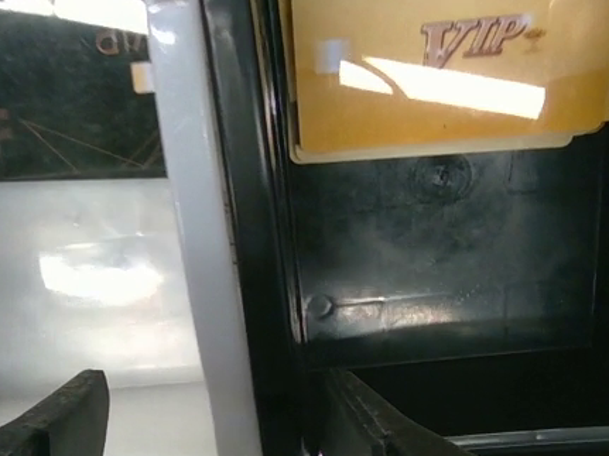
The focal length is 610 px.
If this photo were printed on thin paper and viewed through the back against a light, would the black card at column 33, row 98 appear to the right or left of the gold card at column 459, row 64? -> right
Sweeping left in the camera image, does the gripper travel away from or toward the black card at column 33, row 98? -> toward
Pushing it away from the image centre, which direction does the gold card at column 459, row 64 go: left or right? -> right
